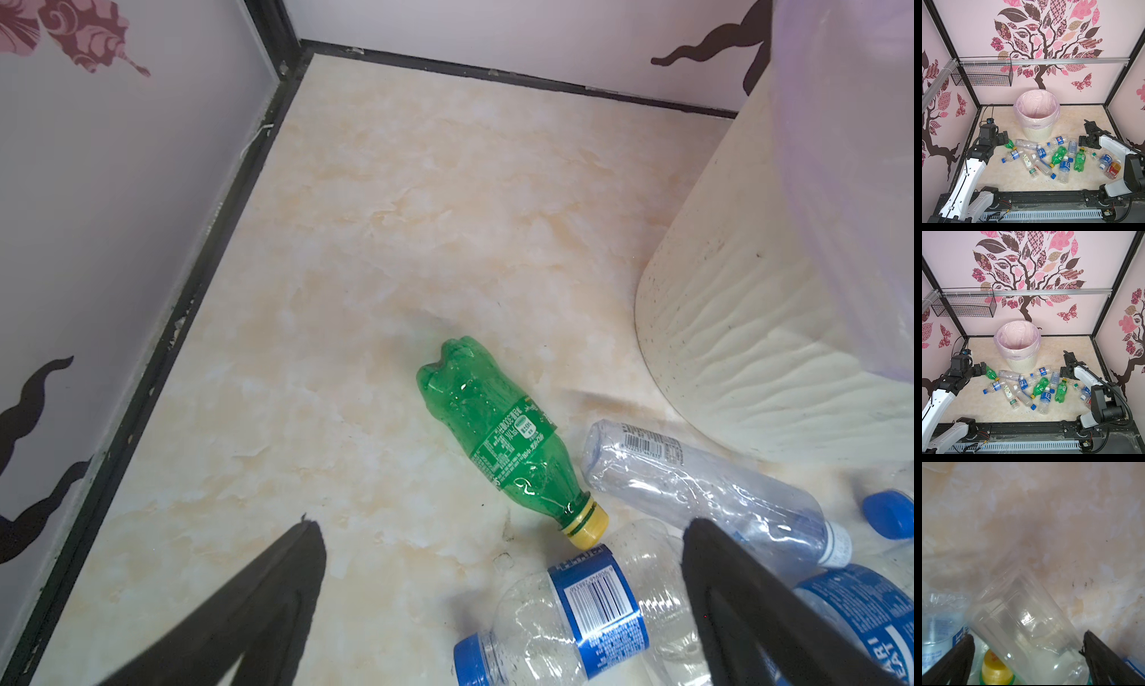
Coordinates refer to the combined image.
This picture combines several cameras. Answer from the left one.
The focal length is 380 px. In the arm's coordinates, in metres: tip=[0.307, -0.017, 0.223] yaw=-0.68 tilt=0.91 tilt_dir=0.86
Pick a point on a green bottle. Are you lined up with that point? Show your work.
Green bottle: at (509, 439)
Where the gripper would land if lowered straight down: (482, 531)
Gap right in the image ≈ 0.015 m
Gap up in the image ≈ 0.052 m
Image right, in the arm's axes = (cos(yaw), sin(yaw)) = (cos(-0.68), sin(-0.68)) = (0.778, -0.629)
Image up, in the arm's axes = (-sin(yaw), cos(yaw)) = (0.629, 0.778)
Move = gap right × image right + gap up × image up = 0.015 × (0.778, -0.629) + 0.052 × (0.629, 0.778) = (0.044, 0.031) m
New position = tip + move = (0.307, -0.017) + (0.044, 0.031) = (0.351, 0.014) m
Distance to move = √(0.044² + 0.031²) = 0.054 m
Lined up (within 0.02 m)? 0.054 ≥ 0.02, so no
